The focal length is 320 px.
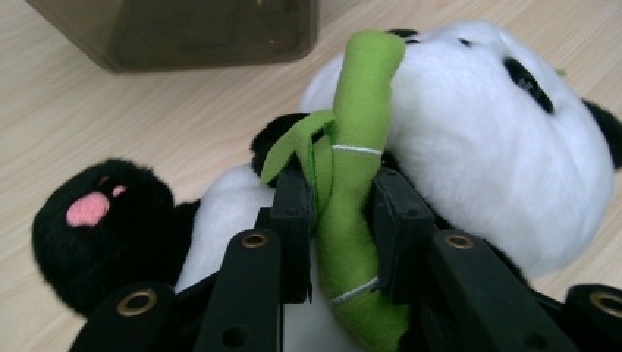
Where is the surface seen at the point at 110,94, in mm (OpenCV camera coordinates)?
(-169, -69, 267)

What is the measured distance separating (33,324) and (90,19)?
0.673 feet

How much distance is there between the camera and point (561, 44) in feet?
0.82

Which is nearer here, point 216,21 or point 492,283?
point 492,283

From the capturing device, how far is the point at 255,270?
6.1 cm

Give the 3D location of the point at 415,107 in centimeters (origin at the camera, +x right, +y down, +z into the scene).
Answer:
(3.7, -2.4, 11.1)

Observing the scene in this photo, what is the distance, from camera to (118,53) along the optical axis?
254mm

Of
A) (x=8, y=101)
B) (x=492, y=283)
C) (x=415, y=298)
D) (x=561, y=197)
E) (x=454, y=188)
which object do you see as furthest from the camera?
(x=8, y=101)

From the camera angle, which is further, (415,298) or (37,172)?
(37,172)

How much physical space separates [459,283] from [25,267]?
0.876 ft

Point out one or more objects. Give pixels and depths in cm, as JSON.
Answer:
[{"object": "green felt bamboo stalk", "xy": [360, 116], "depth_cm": 9.7}]

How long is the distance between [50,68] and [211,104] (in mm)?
167

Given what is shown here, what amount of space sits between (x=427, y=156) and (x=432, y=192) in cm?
1.3

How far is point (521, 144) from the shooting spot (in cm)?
12.9

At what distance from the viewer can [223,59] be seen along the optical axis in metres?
0.26

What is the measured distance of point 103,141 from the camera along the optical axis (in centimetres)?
24.7

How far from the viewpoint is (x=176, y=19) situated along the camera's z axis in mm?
224

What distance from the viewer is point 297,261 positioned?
0.08 metres
